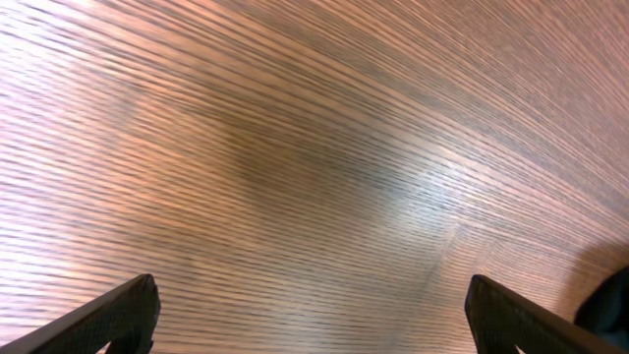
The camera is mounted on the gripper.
what sideways move puts the gripper in line with the dark cloth @ (601, 318)? 25.0 cm to the right
What forward advance puts the fingertips level with the dark cloth @ (601, 318)? Approx. 12.3 cm
Tool frame: the dark cloth @ (601, 318)'s up/down offset from the tool axis? 15.8 cm down
